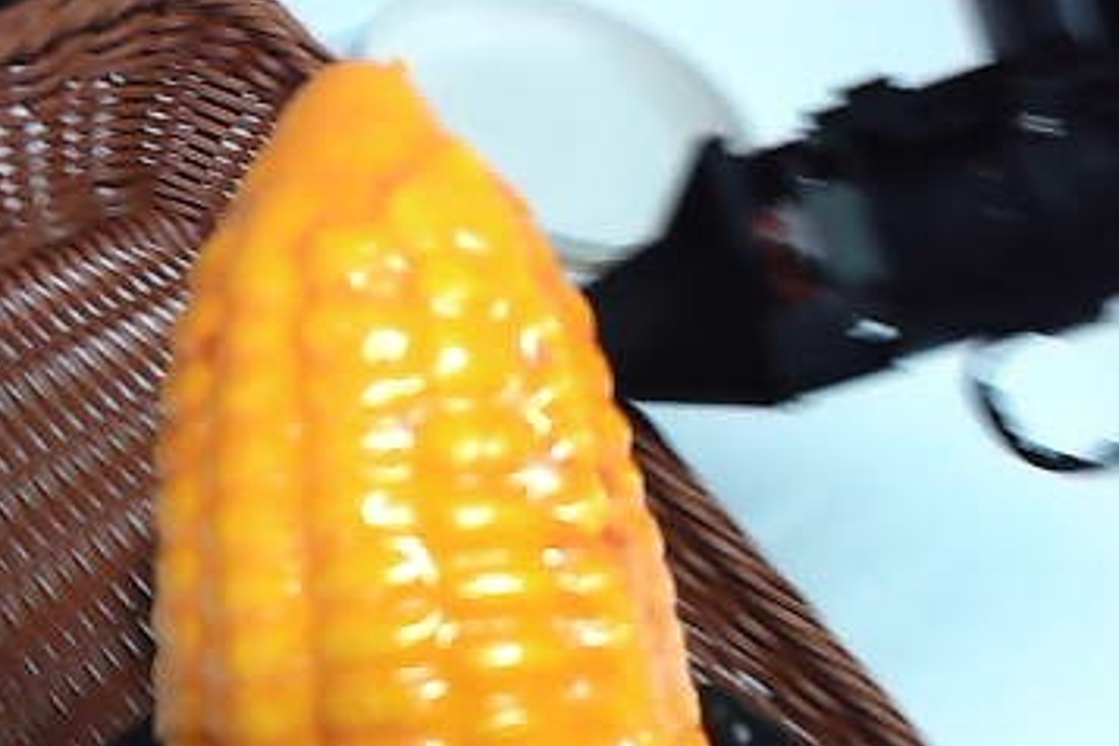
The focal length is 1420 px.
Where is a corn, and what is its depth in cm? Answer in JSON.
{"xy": [430, 713], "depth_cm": 9.5}
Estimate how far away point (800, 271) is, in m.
0.312
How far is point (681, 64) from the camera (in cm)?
73.0
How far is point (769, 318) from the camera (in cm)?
30.8
